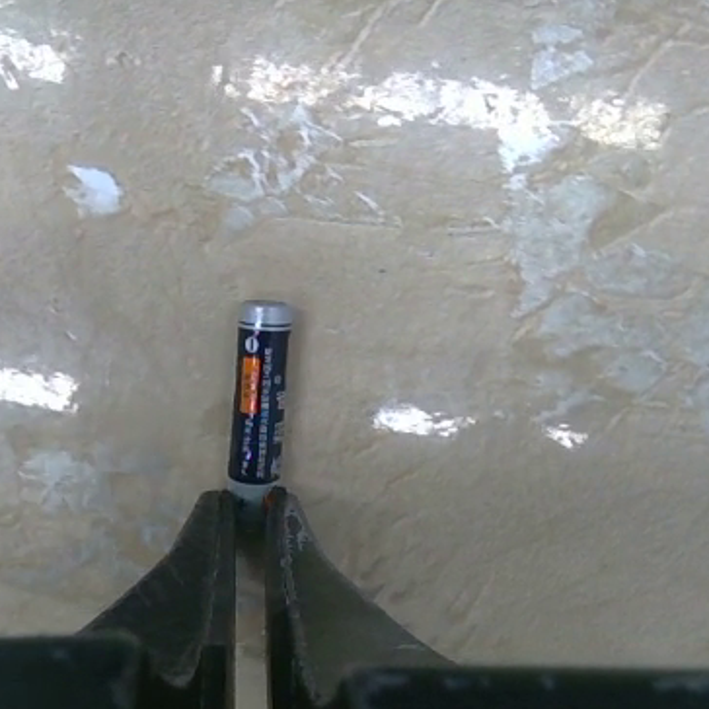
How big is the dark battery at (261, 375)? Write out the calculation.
True span ≈ 3.7 cm
Edge pixels: (252, 499), (267, 303)
Apparent span = sqrt((267 - 252)^2 + (499 - 303)^2) = 197 px
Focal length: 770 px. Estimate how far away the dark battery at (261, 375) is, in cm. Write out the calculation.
Distance = focal length * true span / apparent span = 770 * 3.7 / 197 = 14.5 cm
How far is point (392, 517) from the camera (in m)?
0.153
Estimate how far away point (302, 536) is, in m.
0.119
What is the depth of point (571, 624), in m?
0.158
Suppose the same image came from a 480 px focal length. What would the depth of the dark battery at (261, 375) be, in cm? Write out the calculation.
Distance = focal length * true span / apparent span = 480 * 3.7 / 197 = 9.0 cm
